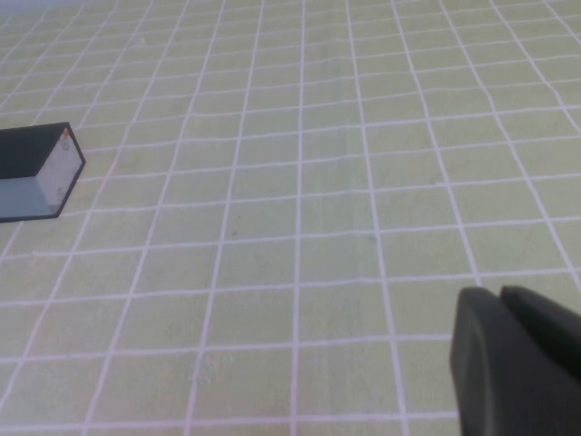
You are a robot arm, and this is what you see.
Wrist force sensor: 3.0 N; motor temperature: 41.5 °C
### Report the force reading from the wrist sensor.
The wrist force sensor reads 3.0 N.

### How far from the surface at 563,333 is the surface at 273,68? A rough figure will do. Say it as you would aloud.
nineteen inches

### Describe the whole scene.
The photo looks down at a pale greenish surface divided into squares by light lines, like a tiled floor. A box-like object with a black top and grey sides is partly visible at the left edge. A dark, blurry shape enters the lower right corner.

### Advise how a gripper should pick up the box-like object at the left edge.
Move left to bring the whole object into view, then close the jaws gently on two opposite sides.

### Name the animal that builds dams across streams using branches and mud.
The beaver builds dams from branches and mud.

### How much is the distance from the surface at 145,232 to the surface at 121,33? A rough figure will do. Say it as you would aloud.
fifteen inches

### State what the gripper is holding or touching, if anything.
The gripper doesn't appear to be holding or touching anything in view.

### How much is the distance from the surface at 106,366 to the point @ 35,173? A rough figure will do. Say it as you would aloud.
six inches

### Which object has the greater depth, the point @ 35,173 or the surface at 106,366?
the point @ 35,173

